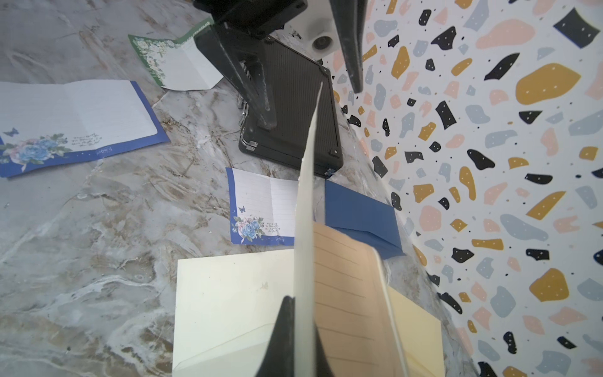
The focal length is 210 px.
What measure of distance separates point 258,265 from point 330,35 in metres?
0.290

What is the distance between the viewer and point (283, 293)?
1.056 feet

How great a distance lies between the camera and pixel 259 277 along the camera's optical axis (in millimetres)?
313

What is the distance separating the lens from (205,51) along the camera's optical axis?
155mm

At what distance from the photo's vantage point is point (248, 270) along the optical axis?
1.020ft

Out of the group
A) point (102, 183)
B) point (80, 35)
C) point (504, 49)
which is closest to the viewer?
point (102, 183)

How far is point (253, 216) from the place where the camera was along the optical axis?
1.103 ft

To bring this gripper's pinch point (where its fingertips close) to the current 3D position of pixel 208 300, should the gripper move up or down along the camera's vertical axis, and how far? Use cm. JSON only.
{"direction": "down", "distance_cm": 8.4}

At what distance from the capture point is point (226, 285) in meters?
0.288

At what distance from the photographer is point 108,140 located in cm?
29.0

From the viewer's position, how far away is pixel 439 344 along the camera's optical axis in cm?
42.8

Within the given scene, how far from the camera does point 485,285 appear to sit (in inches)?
17.48

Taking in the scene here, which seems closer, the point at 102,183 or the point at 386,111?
the point at 102,183

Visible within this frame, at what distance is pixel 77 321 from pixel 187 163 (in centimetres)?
20.7

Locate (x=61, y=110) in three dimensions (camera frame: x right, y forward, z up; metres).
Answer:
(-0.311, 0.279, 0.094)

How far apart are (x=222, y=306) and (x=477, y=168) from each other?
51.7cm

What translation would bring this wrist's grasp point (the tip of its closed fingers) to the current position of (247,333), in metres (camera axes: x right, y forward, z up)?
(-0.066, 0.181, -0.128)

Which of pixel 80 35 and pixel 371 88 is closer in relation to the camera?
pixel 80 35

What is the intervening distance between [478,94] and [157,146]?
1.898ft

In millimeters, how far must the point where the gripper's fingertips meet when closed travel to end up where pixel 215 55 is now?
164

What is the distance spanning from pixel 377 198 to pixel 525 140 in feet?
0.908

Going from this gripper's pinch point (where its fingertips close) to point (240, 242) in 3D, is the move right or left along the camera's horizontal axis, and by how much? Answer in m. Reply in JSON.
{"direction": "left", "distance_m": 0.081}

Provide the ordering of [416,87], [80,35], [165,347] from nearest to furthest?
[165,347] → [80,35] → [416,87]

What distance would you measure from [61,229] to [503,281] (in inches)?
27.87

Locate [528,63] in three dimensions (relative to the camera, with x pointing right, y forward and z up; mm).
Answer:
(387, 352, 192)

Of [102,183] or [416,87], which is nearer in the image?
[102,183]

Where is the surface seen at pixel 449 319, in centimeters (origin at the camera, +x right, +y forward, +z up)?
(35.2, 48.7, -28.5)
